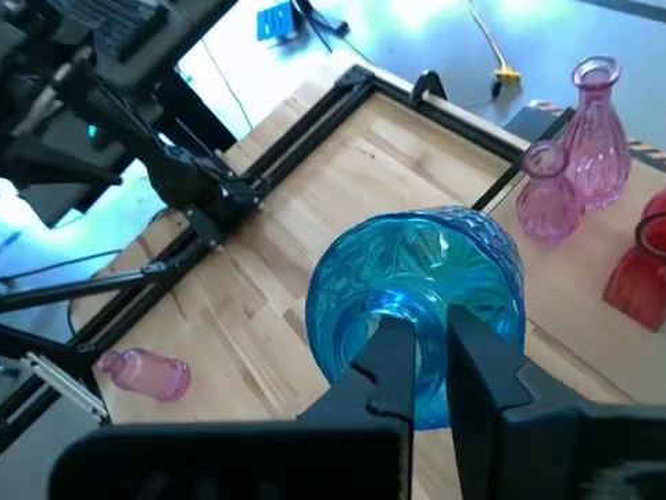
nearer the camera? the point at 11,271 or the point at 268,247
The point at 268,247.

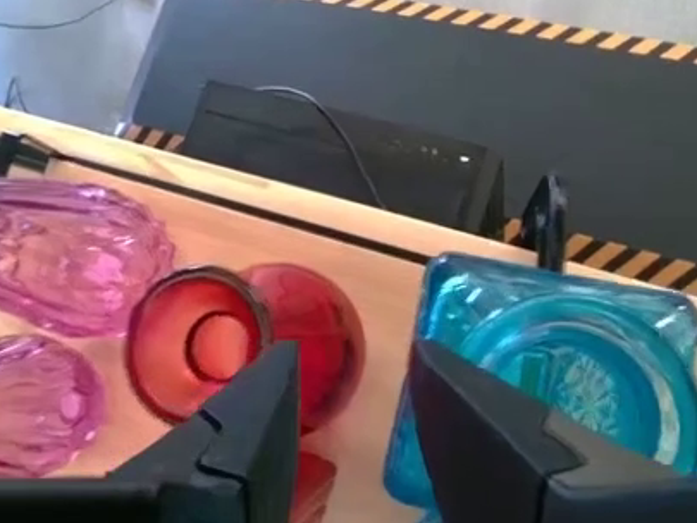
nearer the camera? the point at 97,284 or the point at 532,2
The point at 97,284.

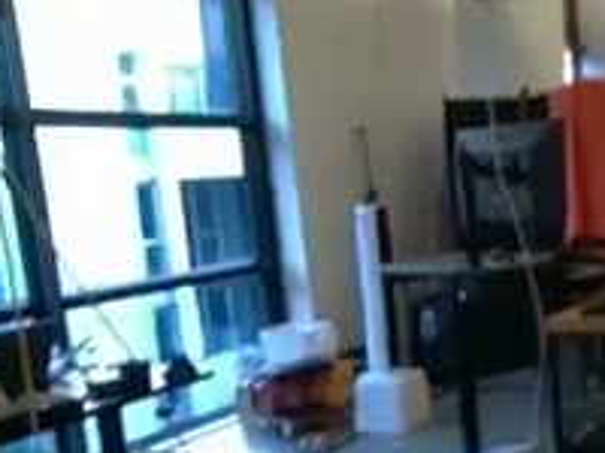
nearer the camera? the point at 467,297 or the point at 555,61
The point at 467,297.

